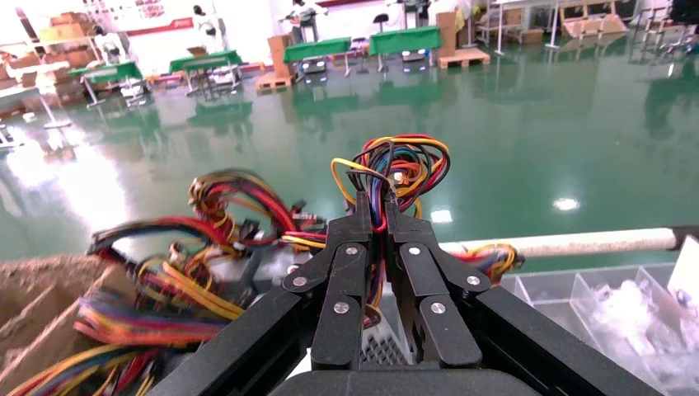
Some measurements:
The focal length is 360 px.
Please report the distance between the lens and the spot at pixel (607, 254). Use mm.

516

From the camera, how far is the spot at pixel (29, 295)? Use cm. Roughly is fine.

41

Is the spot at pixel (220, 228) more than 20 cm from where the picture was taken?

yes

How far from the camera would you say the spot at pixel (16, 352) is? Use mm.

309

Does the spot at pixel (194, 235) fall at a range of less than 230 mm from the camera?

no

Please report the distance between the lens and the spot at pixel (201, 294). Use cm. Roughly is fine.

28

